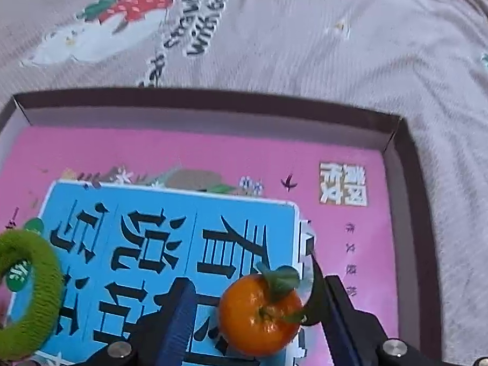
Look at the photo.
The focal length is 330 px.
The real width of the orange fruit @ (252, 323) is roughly 0.037 meters.
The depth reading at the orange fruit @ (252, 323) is 0.134 meters.
